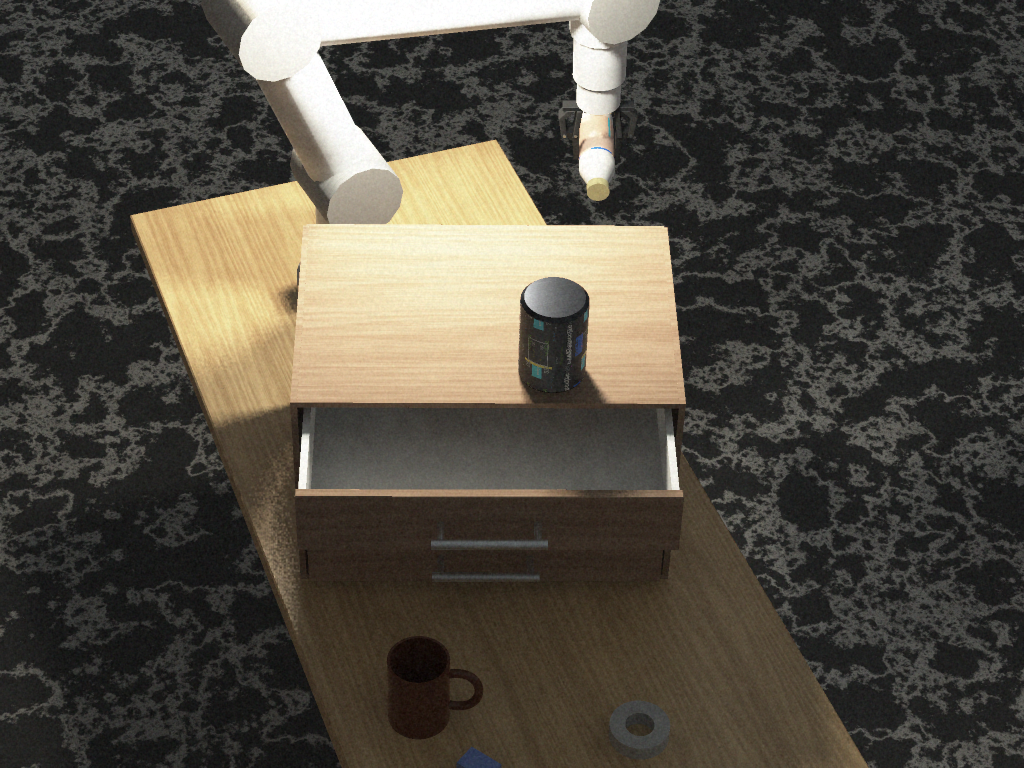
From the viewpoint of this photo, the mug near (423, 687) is 2.5 metres away.
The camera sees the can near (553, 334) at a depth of 2.5 metres.
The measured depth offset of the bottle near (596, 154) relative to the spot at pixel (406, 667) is 0.6 metres.
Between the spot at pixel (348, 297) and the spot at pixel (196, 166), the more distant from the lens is the spot at pixel (196, 166).
